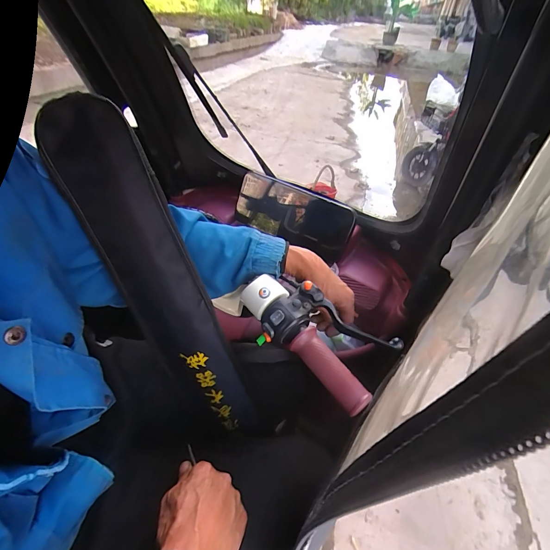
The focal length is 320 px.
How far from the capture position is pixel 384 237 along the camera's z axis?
690 millimetres

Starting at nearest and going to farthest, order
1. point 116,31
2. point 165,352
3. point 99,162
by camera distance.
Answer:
point 99,162
point 165,352
point 116,31

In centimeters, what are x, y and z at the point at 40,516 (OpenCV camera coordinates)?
(-23.5, 24.2, 32.3)

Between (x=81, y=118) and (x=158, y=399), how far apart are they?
1.275 feet

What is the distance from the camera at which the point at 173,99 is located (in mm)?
692

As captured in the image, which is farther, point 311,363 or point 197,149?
point 197,149

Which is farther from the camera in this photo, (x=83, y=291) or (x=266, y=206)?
(x=266, y=206)

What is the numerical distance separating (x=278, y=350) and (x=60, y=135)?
452 mm

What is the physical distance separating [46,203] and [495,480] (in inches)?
62.18

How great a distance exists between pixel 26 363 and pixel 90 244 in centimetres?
16.9

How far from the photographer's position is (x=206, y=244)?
1.521ft

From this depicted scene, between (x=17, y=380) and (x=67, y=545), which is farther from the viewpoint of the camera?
(x=67, y=545)

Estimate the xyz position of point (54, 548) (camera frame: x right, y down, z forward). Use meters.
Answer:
(-0.228, 0.283, 0.333)

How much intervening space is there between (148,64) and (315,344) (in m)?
0.62

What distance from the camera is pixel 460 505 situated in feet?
3.66

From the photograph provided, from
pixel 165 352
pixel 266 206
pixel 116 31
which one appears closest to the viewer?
pixel 165 352

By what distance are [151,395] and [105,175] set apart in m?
0.33

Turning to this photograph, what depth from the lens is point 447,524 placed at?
3.461 feet

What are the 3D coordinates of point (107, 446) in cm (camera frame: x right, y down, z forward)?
(-23.4, 23.9, 45.0)

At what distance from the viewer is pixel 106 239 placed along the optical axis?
14.09 inches

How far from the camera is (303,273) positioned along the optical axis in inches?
19.84

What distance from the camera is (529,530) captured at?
1.06 m

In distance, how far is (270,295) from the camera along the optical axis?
1.418 feet
